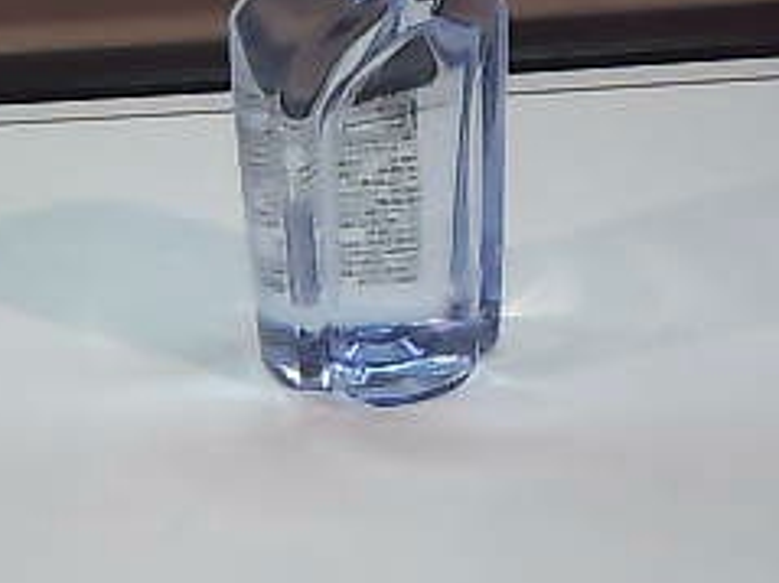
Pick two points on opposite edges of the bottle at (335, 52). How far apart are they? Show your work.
Actual size ≈ 6.1 cm
Edges: (229, 52), (506, 52)
Size in pixels = 506 - 229 = 277 px
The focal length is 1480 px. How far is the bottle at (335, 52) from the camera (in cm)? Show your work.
Distance = focal length × actual size / size in pixels = 1480 × 6.1 / 277 = 32.6 cm
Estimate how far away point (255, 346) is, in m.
0.39
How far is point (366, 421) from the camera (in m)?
0.36
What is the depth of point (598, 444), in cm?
34.0
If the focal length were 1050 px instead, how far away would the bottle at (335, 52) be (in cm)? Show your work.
Distance = focal length × actual size / size in pixels = 1050 × 6.1 / 277 = 23.1 cm
